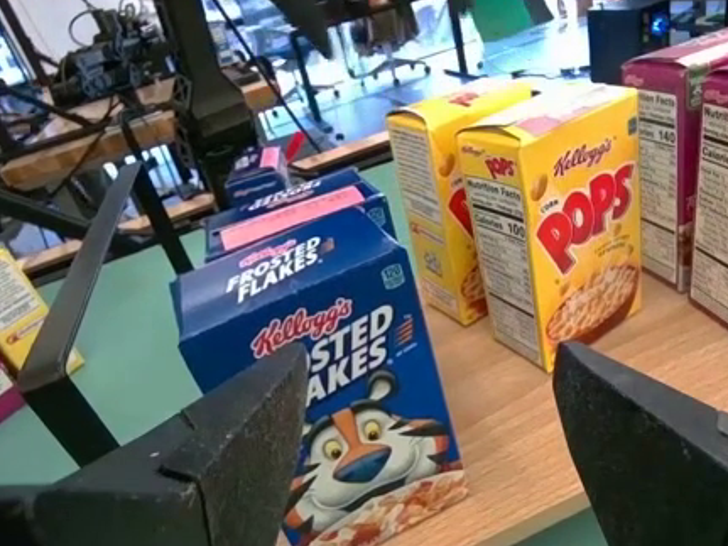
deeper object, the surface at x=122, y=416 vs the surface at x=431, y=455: The surface at x=122, y=416.
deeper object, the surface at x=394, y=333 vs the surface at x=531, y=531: The surface at x=531, y=531.
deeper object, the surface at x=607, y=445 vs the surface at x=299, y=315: The surface at x=299, y=315.
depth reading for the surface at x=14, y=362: 45.2 cm.
